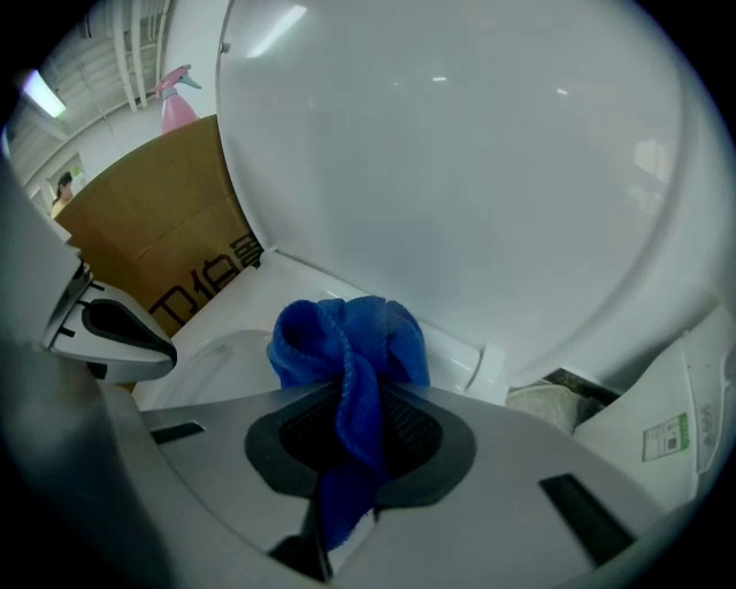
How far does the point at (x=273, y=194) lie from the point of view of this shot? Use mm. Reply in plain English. In this image, the depth of the point at (x=273, y=194) is roughly 153 millimeters.
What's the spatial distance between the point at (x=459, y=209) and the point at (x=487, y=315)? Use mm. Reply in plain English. Measured in 3D, the distance from the point at (x=459, y=209) to the point at (x=487, y=315) is 57 millimeters.
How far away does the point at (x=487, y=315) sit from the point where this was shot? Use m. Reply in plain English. Seen from the camera, the point at (x=487, y=315) lies at a depth of 0.082 meters.
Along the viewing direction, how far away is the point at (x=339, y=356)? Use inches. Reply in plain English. The point at (x=339, y=356) sits 3.8 inches from the camera.
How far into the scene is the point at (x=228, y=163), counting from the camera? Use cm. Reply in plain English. The estimated depth of the point at (x=228, y=163) from the camera is 16.3 centimeters.
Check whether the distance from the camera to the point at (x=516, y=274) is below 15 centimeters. Yes.
